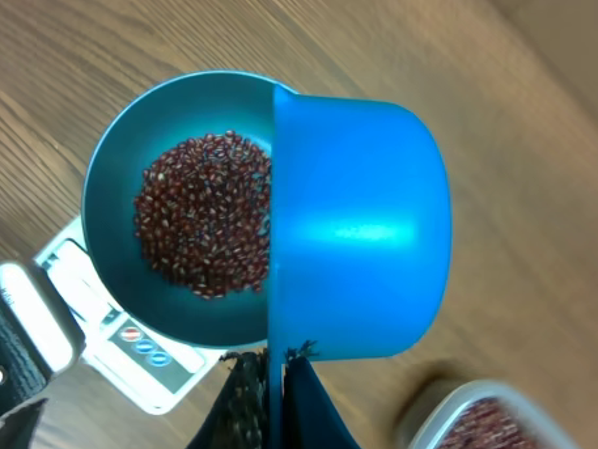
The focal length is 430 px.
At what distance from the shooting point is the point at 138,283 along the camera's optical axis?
0.271 m

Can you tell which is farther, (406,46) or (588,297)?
(588,297)

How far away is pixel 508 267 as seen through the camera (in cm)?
41.2

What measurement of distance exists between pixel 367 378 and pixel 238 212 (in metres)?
0.191

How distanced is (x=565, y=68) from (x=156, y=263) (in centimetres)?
42.0

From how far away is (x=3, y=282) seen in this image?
4.90 inches

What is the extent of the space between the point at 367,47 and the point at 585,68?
0.211 meters

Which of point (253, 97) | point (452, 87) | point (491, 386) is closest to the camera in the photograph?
point (253, 97)

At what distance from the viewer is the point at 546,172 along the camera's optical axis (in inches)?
16.59

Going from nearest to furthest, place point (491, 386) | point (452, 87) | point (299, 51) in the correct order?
1. point (491, 386)
2. point (299, 51)
3. point (452, 87)

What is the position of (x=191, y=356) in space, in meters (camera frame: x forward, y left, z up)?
(0.327, 0.083, -0.102)

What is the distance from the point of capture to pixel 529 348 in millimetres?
417

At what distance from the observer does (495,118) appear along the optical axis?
16.09 inches

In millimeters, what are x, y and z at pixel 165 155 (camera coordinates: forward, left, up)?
(298, 95, 49)

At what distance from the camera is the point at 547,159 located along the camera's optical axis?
42.2 cm

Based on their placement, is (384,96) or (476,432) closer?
(476,432)

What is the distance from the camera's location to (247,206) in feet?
1.037

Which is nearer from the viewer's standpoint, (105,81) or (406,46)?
(105,81)

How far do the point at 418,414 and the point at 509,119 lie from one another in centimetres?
28.5

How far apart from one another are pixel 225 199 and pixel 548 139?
1.070 feet

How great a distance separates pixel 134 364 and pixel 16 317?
8.51 inches

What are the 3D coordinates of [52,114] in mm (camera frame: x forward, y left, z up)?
(322, 192, 86)

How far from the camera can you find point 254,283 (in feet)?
1.036
